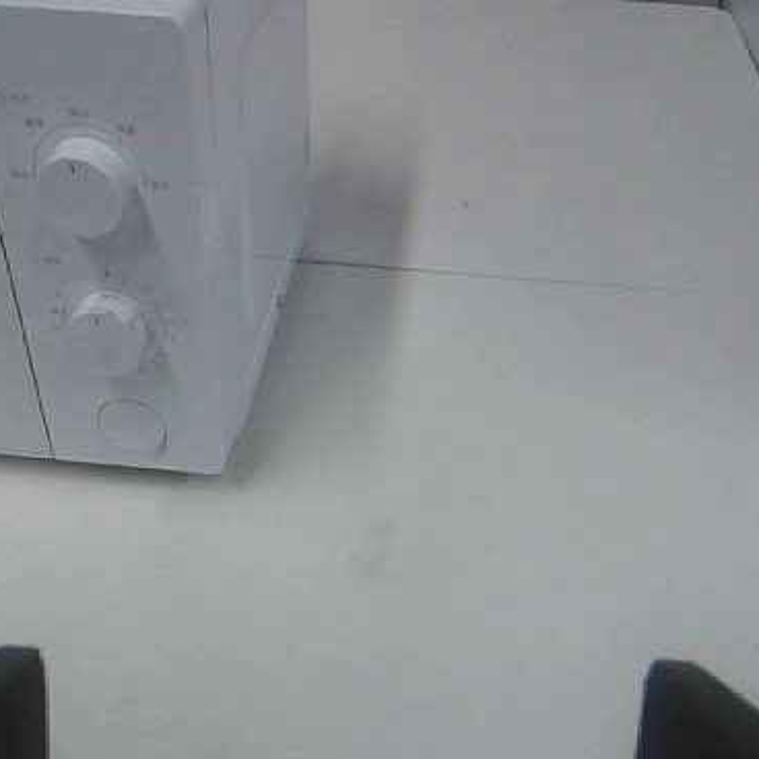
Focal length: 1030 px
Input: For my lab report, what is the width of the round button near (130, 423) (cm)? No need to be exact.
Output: approximately 3 cm
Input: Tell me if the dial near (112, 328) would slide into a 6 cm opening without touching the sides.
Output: yes
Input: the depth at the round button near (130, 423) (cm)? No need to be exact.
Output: approximately 53 cm
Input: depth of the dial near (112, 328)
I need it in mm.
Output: approximately 468 mm
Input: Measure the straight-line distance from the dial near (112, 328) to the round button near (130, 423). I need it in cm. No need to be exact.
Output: approximately 7 cm
